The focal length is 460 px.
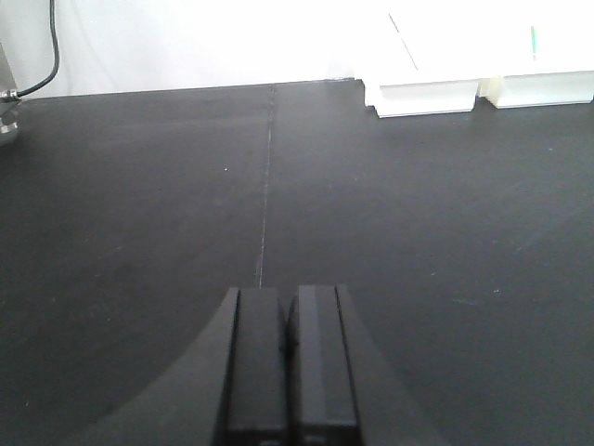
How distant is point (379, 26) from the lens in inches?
30.94

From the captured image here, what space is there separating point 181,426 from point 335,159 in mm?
488

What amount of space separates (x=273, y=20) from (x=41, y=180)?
459mm

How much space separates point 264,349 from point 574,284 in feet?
1.065

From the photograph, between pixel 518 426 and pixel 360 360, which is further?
pixel 518 426

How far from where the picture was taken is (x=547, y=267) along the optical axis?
0.352m

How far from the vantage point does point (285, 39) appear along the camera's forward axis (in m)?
0.801

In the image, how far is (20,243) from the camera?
432 mm

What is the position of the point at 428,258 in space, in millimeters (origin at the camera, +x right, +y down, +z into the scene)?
(114, 45, 371)

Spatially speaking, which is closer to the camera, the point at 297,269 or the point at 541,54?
the point at 297,269

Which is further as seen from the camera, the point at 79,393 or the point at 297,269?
the point at 297,269

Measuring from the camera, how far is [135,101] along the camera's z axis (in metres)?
0.785

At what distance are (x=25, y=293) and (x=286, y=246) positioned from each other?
0.213 metres

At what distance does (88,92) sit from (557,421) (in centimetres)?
84.2

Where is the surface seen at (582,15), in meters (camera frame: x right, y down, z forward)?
(0.458, -0.289, 0.712)

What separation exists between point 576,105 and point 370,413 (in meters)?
0.699

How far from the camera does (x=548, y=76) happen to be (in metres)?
0.611

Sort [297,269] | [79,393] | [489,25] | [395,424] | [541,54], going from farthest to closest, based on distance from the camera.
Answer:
[489,25], [541,54], [297,269], [79,393], [395,424]

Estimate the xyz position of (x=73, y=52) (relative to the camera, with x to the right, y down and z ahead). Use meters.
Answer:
(-0.371, -0.262, 0.808)

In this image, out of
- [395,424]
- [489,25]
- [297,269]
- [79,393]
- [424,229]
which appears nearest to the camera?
[395,424]

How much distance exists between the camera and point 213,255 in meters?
0.395

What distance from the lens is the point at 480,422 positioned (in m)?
0.249

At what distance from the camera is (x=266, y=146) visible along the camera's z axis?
1.935 ft
